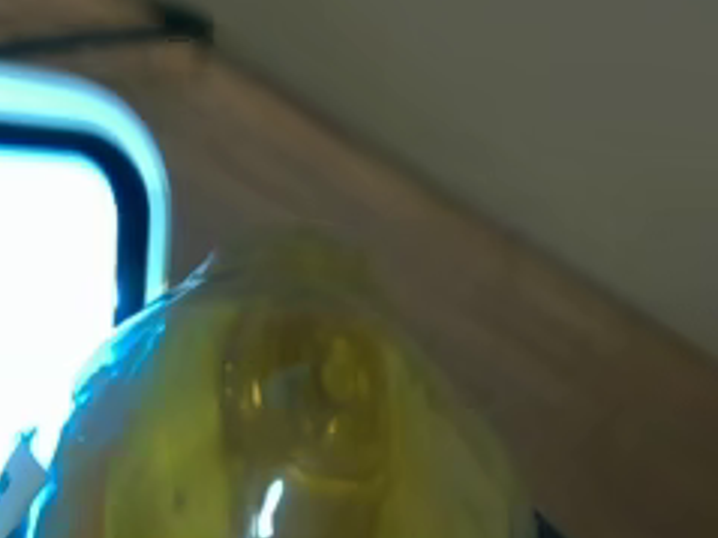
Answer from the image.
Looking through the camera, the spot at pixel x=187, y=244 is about 11in away.
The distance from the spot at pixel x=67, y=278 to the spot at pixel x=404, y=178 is 9in.
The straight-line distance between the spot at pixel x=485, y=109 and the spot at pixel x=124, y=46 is 5in.
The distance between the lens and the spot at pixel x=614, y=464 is 17in.
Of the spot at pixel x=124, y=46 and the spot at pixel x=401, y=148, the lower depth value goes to the spot at pixel x=124, y=46.
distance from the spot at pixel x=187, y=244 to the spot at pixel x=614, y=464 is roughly 9in
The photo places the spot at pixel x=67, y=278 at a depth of 6in.
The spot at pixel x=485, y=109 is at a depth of 13in.
